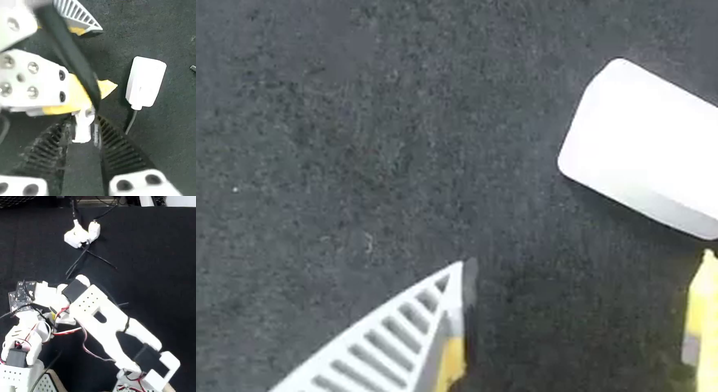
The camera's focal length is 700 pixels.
What distance separates the white two-prong plug located at (661, 148) from the camera in centimeters? Format: JSON
=> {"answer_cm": 17.1}
What distance separates the spot at (574, 331) from the camera in centimeters? Format: JSON
=> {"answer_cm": 17.4}
What distance separates the spot at (458, 14) from the camera in centimeters? Format: JSON
=> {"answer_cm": 19.6}
What distance separates the spot at (406, 174) from the camera in centimeters? Format: JSON
=> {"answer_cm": 17.9}
What distance separates the spot at (400, 106) from the camera in centimeters? Format: JSON
=> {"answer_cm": 18.4}
What distance separates the spot at (429, 192) from the camera in centimeters? Format: JSON
=> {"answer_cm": 17.8}
